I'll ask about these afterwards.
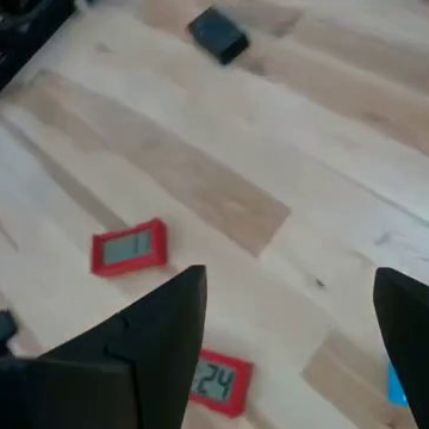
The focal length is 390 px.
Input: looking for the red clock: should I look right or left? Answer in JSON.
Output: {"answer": "left"}
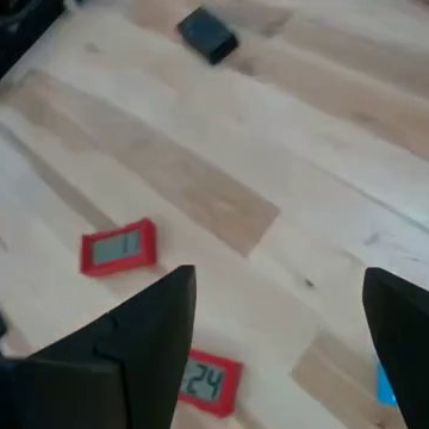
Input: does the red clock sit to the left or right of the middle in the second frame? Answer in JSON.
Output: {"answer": "left"}
